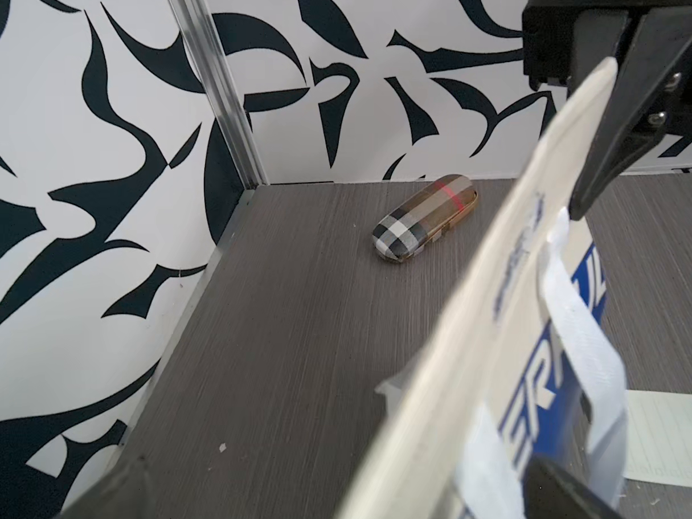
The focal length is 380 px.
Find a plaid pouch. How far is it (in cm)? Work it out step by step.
Position in the image: (422, 216)
Edge pixels: (410, 197), (438, 236)
Size in pixels = √((438 − 410)² + (236 − 197)²) = 48 px
Actual size ≈ 6.0 cm
Depth = focal length × actual size ÷ size in pixels = 380 × 6.0 ÷ 48 = 47.5 cm
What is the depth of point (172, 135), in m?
0.49
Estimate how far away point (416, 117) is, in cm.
57.9
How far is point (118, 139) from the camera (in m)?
0.41
